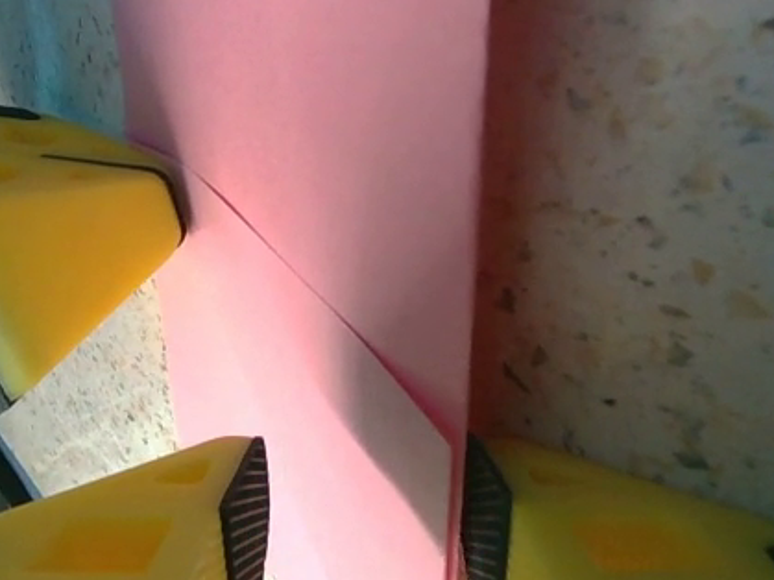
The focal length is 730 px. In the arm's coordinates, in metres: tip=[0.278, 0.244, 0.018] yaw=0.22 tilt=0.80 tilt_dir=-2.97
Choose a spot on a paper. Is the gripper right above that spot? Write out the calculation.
Paper: pixel (316, 30)
Where the gripper would land: (406, 440)
Offset right in the image ≈ -0.016 m
Offset up in the image ≈ 0.053 m
Image right, in the arm's axes = (cos(yaw), sin(yaw)) = (cos(0.22), sin(0.22)) = (0.976, 0.218)
Image up, in the arm's axes = (-sin(yaw), cos(yaw)) = (-0.218, 0.976)
Move = offset right * image right + offset up * image up = -0.016 * (0.976, 0.218) + 0.053 * (-0.218, 0.976) = (-0.027, 0.048) m
New position = tip + move = (0.278, 0.244) + (-0.027, 0.048) = (0.251, 0.292) m
Distance to move = sqrt((-0.027)^2 + 0.048^2) = 0.055 m
Lined up (within 0.02 m)? 0.055 >= 0.02, so no
